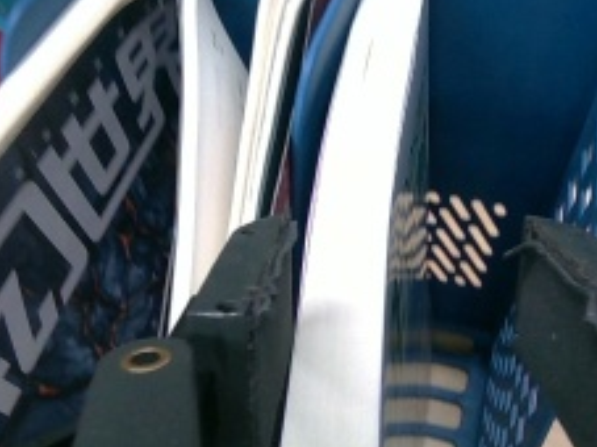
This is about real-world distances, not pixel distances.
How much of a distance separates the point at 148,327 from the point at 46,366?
56mm

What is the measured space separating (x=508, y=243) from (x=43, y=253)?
0.22m

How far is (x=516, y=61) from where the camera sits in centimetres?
19.8

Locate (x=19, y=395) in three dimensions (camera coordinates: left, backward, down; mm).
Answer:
(76, -165, 47)

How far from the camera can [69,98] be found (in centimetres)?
16.5

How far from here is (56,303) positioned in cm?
17.5

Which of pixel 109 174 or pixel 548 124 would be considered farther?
pixel 548 124

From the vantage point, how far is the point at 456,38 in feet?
0.65

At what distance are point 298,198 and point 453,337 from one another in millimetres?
258

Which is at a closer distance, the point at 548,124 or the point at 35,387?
the point at 35,387

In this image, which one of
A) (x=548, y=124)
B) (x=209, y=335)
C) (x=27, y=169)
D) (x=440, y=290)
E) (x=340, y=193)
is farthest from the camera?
(x=440, y=290)

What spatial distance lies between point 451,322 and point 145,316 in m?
0.22

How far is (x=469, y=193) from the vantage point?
26.8 centimetres

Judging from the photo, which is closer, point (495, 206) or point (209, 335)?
point (209, 335)

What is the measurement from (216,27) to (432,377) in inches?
10.32

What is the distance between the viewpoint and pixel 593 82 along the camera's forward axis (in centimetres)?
19.2

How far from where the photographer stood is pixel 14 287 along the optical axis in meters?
0.16

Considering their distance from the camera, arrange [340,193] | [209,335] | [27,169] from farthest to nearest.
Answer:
[27,169] > [340,193] > [209,335]

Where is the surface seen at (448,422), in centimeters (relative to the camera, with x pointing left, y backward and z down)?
(-9.3, -34.6, 12.3)

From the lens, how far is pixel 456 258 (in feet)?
1.04

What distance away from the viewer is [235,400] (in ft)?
0.24

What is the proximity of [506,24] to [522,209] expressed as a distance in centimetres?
10.4

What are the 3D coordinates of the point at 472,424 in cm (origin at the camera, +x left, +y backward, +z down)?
(-10.7, -34.0, 12.3)
